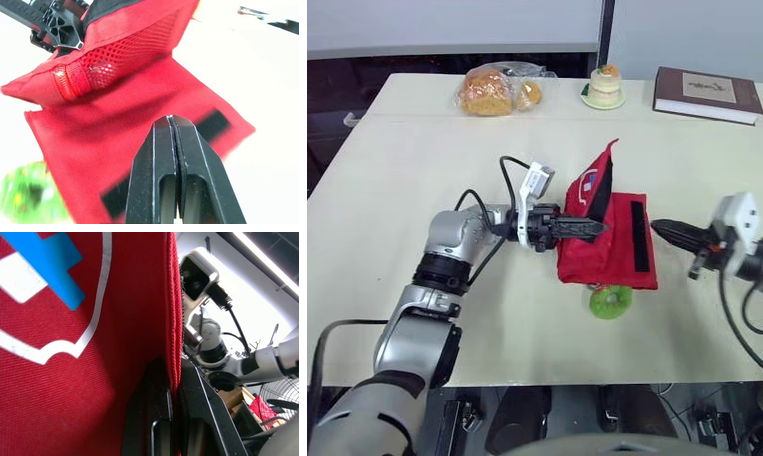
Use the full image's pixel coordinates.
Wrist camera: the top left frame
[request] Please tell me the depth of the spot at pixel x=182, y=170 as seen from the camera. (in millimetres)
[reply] 59
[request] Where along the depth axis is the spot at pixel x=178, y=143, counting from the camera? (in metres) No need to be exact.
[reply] 0.07
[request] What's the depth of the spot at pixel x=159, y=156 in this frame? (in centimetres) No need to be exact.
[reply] 6
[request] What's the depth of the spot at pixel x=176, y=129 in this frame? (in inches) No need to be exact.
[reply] 3
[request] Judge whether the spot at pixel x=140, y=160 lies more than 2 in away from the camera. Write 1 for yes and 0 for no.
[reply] 1
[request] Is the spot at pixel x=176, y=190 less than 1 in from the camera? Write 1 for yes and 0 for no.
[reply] 0
